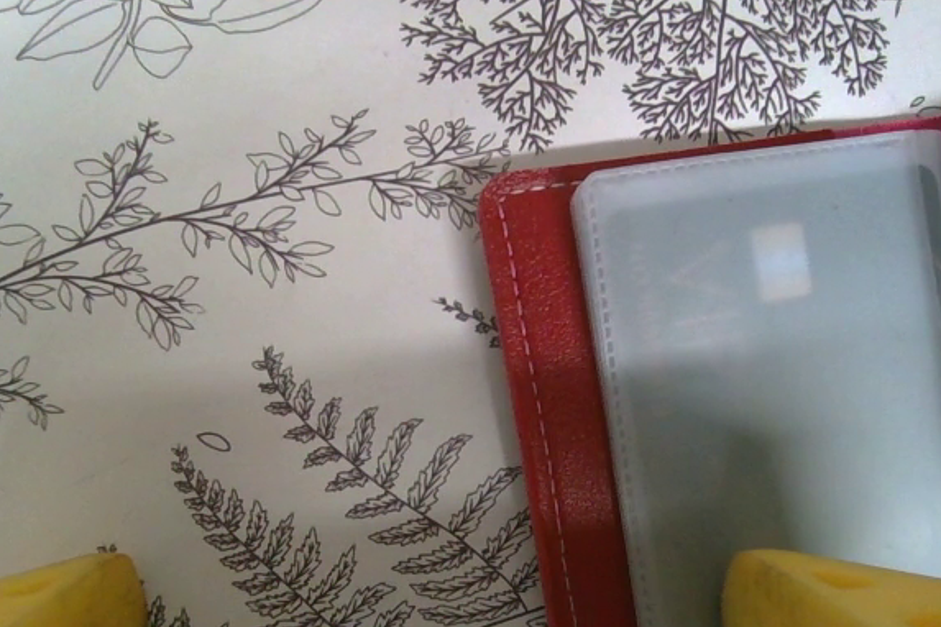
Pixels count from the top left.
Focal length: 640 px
Q: Along the approach vector, what's the offset from the TCP to the red cover @ [526, 215]? Tell me briefly.
A: Around 2.5 cm to go.
Q: If the jaws kept going straight ahead, would they pass within 3.2 cm of the red cover @ [526, 215]? Return a boolean.
A: false
